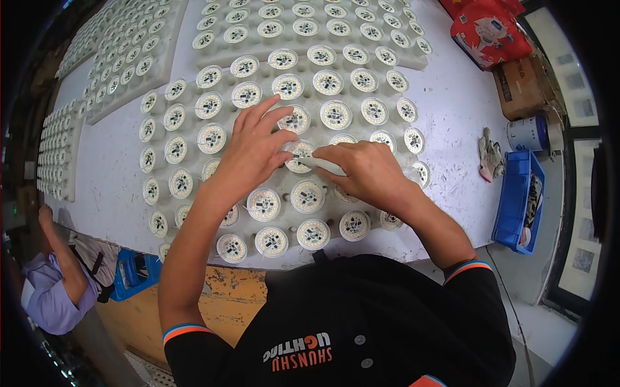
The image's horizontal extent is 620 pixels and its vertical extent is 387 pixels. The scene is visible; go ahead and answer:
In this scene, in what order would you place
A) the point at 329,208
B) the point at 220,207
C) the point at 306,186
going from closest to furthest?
the point at 220,207 → the point at 306,186 → the point at 329,208

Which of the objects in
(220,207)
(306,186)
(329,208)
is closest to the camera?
(220,207)

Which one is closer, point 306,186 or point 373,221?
point 306,186

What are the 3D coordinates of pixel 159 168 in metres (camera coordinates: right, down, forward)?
(-0.308, -0.052, 0.333)

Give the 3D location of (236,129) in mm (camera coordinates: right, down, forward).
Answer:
(-97, -89, 255)

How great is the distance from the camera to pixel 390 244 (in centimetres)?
41.6

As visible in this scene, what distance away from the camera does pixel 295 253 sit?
0.400m

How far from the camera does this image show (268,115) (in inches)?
9.89

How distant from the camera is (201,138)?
300 mm

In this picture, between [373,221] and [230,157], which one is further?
[373,221]

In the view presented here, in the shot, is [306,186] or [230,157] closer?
[230,157]

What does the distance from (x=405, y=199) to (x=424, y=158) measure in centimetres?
26.9

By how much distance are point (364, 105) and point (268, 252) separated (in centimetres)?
30.5

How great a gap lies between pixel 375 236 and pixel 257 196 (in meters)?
0.269

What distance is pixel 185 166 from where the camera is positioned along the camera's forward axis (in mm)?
335

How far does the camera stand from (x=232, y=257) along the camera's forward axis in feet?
1.040

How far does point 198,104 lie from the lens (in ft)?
0.974

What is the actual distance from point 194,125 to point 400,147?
420 millimetres

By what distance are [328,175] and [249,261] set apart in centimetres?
25.8

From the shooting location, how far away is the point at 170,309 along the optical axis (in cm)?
18.7

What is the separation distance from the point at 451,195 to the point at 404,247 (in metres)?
0.195

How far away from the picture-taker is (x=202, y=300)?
3.832ft

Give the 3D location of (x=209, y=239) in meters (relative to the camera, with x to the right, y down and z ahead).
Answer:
(-0.125, 0.060, 0.232)
